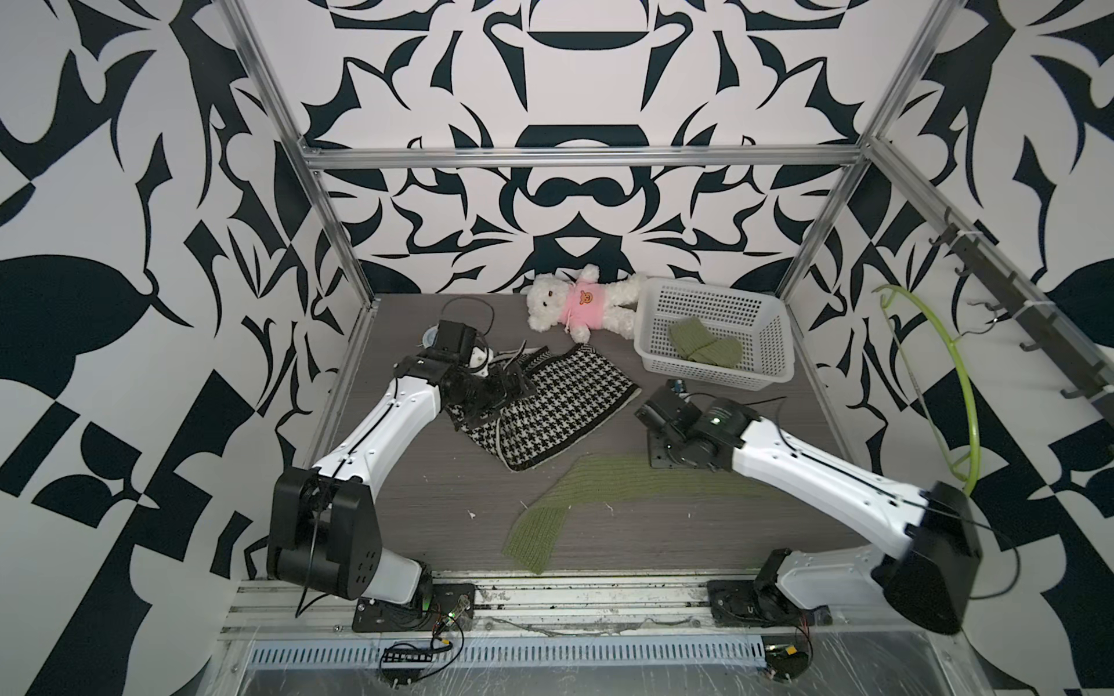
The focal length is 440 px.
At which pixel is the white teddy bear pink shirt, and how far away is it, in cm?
(584, 304), 109.4 cm
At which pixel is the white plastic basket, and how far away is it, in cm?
(662, 305), 115.8 cm
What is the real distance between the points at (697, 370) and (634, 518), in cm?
34.9
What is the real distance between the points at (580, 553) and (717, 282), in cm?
81.1
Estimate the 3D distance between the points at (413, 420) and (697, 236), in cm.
87.0
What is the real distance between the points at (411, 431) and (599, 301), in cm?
65.5
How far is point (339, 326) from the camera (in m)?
1.135
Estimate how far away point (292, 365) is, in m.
0.940
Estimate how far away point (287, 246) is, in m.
0.918
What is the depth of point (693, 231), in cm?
112.2
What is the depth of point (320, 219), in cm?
103.1
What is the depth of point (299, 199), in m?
0.985
